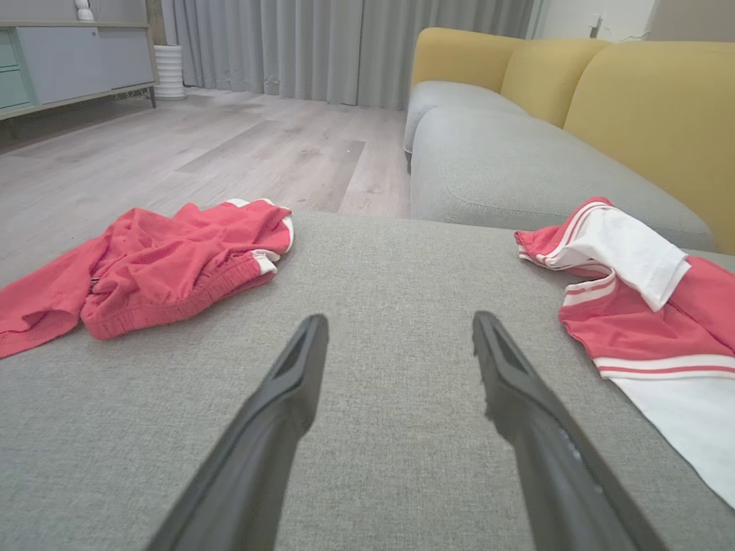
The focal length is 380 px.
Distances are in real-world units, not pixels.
Question: need distance pixel [523, 333] to pixel [8, 21]
Answer: A string stretched from pixel [523, 333] to pixel [8, 21] would measure 8ft.

Question: Tell me whether pixel [324, 37] is closer to the camera than pixel [345, 363].
Answer: No.

Question: I'm trying to tell which is farther from the camera, pixel [136, 414] or pixel [8, 21].
Answer: Between pixel [136, 414] and pixel [8, 21], the greater distance from the camera belongs to pixel [8, 21].

